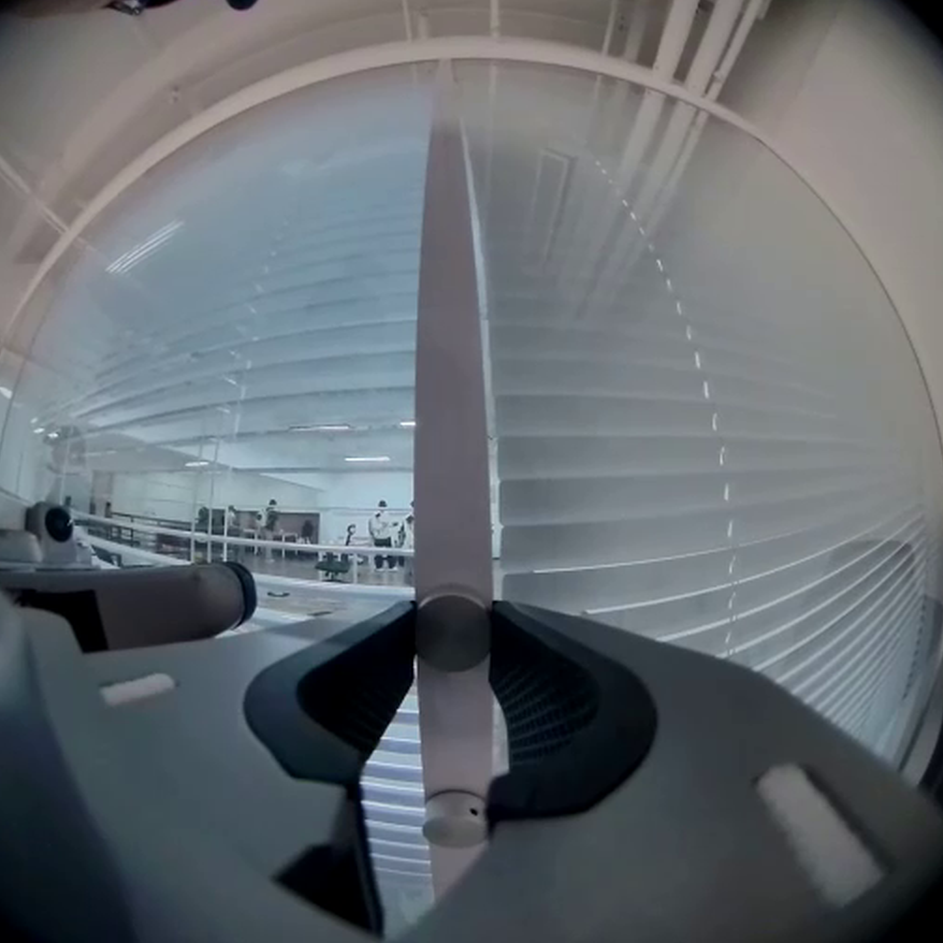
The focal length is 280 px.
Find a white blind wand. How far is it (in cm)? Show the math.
Location: (451, 457)
Opposite edges: (416, 507), (489, 507)
Span in the image = 489 - 416 = 73 px
Physical span ≈ 2.9 cm
Depth = focal length * physical span / span in the image = 280 * 2.9 / 73 = 11.1 cm
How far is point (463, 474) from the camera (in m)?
0.11
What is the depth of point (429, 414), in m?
0.11
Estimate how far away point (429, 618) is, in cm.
10.0
